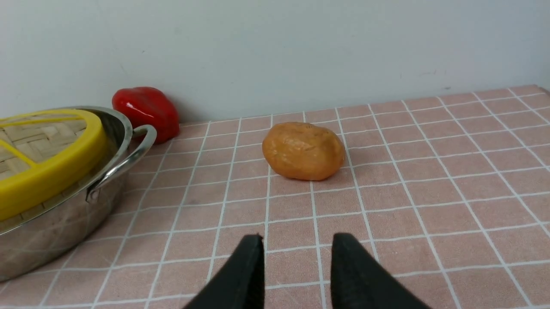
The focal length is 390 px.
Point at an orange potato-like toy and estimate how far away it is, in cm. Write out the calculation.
Pixel: (303, 150)
Edge pixels: (262, 146), (345, 156)
Size in the image = √((345 - 262)² + (156 - 146)²) = 84 px
True size ≈ 9.4 cm
Distance = focal length · true size / size in the image = 390 · 9.4 / 84 = 43.6 cm
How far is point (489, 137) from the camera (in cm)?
46.0
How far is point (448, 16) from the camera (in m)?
0.514
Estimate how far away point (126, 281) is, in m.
0.352
